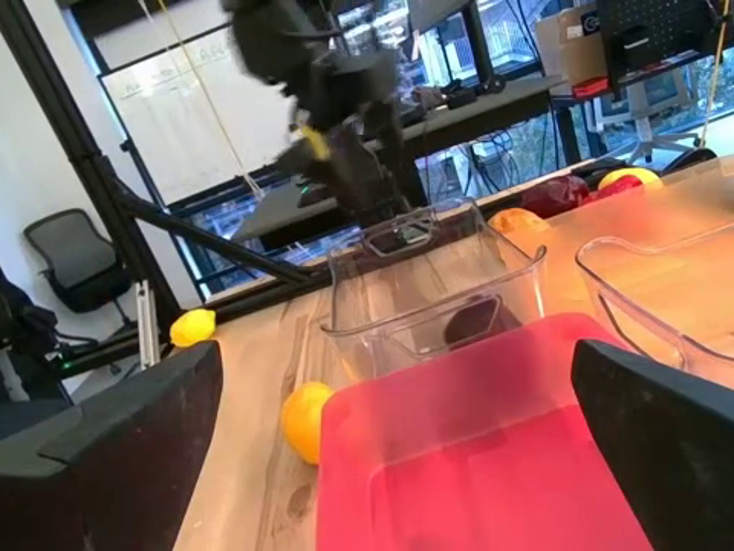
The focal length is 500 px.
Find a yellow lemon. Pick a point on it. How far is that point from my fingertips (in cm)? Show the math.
Where the fingertips would meet: at (410, 362), depth ≈ 10.9 cm
Yellow lemon: at (302, 407), depth ≈ 37.9 cm
Forward = object depth - fingertip depth = 37.9 - 10.9 = 27.0 cm
Right of the fingertips ≈ -5.7 cm
Down from the fingertips ≈ 8.0 cm
Distance = √(forward² + right² + down²) = √(27.0² + (-5.7)² + 8.0²) = 28.7 cm
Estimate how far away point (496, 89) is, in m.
1.135
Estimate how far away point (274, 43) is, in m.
0.404
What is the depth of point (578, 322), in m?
0.315
